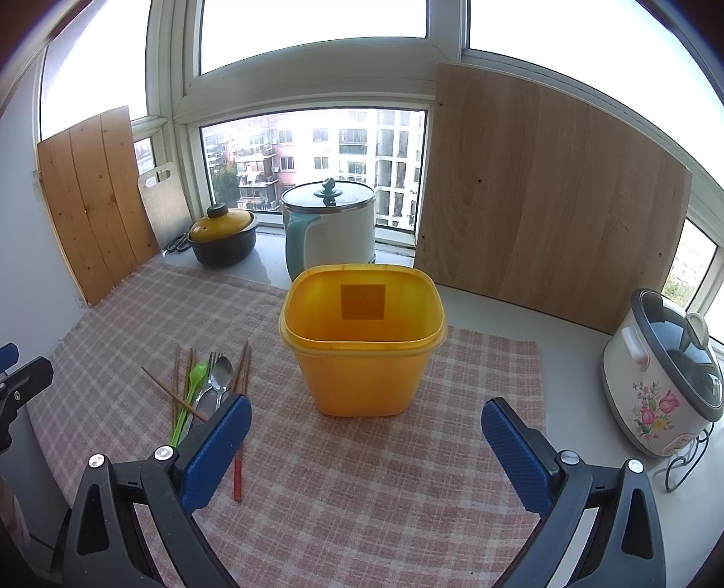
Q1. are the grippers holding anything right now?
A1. No, the blue-padded jaws look open with nothing gripped between them.

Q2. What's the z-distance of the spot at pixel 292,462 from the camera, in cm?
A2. 26.7 centimetres

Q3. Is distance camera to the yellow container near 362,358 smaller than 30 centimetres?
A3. yes

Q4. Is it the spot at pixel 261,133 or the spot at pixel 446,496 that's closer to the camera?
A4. the spot at pixel 446,496

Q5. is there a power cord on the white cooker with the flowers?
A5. yes, a dark one

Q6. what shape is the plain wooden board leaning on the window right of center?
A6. It's a flat rectangular panel.

